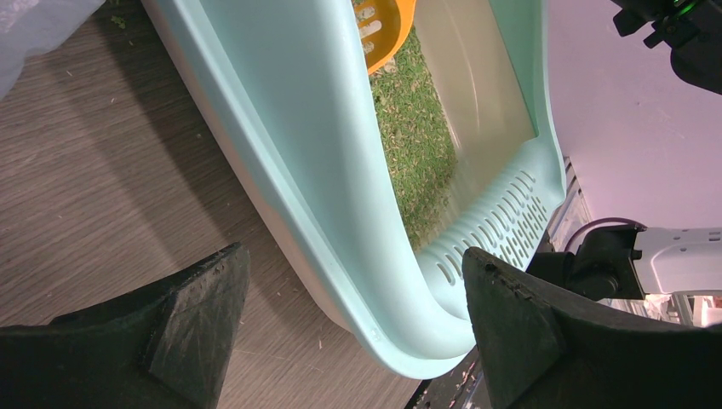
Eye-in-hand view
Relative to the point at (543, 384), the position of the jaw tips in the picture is higher.
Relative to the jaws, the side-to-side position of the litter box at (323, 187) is 16 millimetres to the left.
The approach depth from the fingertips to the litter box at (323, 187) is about 47 millimetres.
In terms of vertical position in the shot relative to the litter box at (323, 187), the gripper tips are further down.
